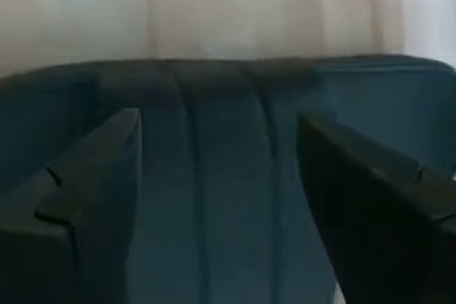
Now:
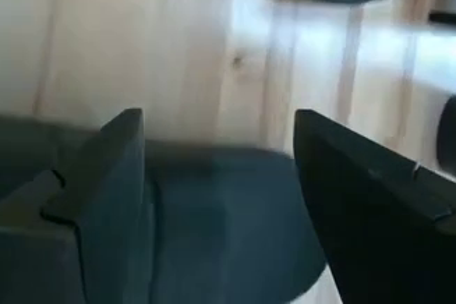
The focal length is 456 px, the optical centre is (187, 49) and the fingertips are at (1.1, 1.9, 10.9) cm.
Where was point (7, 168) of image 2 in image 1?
[129, 100]
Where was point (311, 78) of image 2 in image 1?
out of view
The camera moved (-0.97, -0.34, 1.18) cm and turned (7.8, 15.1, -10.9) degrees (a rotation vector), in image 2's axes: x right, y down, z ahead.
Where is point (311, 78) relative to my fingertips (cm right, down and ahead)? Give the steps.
Match in image 1: out of view, so can't triangulate
Depth by eye ≈ 28.1 cm
Right of the camera = (x − centre x) × depth ÷ focal length = (311 − 187) × 28.1 ÷ 456 = 7.6 cm
Down from the camera = (y − centre y) × depth ÷ focal length = (78 − 49) × 28.1 ÷ 456 = 1.8 cm
From the fingertips = (right, down, depth) − fingertips = (7.6, 1.8, 28.1) − (1.1, 1.9, 10.9) = (6.5, -0.1, 17.2) cm
Would closing now pinch that exact spot? no
